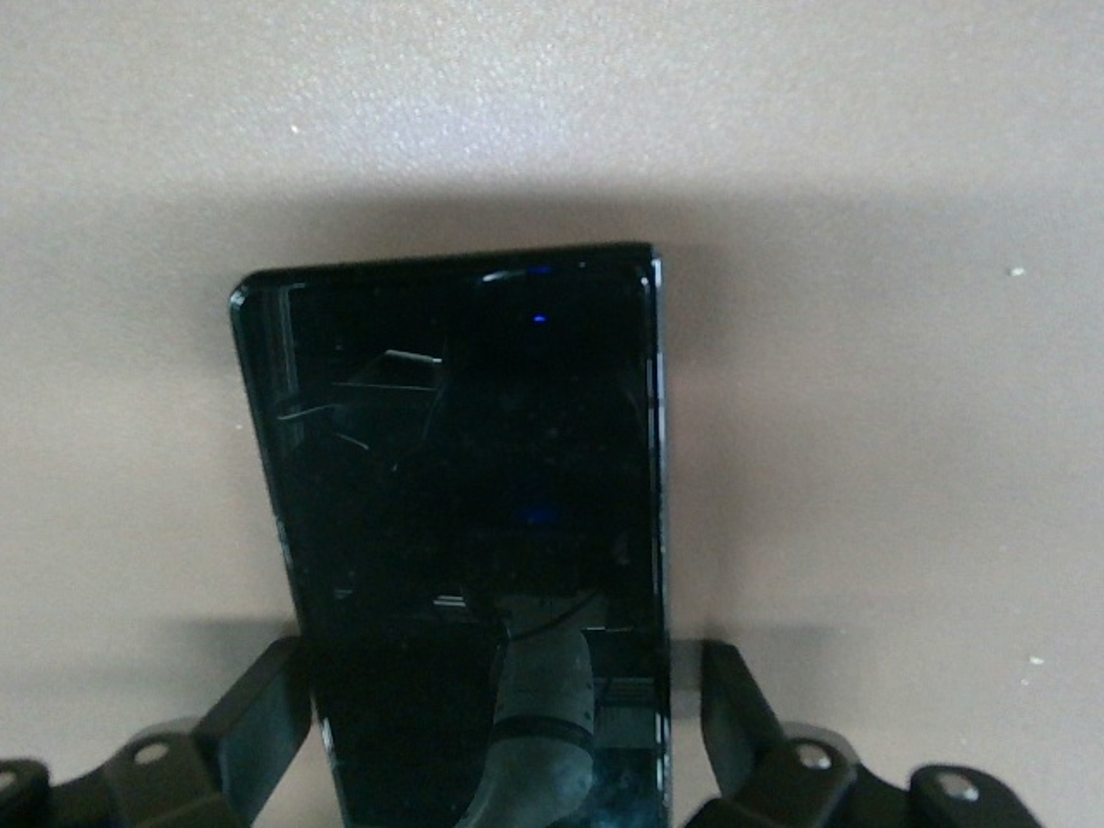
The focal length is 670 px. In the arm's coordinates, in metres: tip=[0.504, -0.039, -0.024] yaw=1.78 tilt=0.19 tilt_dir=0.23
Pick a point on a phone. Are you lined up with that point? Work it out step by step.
Phone: at (457, 409)
Going straight down, the gripper lands at: (512, 659)
Gap right in the image ≈ -0.006 m
Gap up in the image ≈ 0.075 m
Image right, in the arm's axes = (cos(yaw), sin(yaw)) = (cos(1.78), sin(1.78)) = (-0.208, 0.978)
Image up, in the arm's axes = (-sin(yaw), cos(yaw)) = (-0.978, -0.208)
Move = gap right × image right + gap up × image up = -0.006 × (-0.208, 0.978) + 0.075 × (-0.978, -0.208) = (-0.072, -0.021) m
Goal = tip + move = (0.504, -0.039) + (-0.072, -0.021) = (0.432, -0.060) m
Distance to move = √((-0.072)² + (-0.021)²) = 0.075 m
Lined up (within 0.02 m)? 0.075 ≥ 0.02, so no
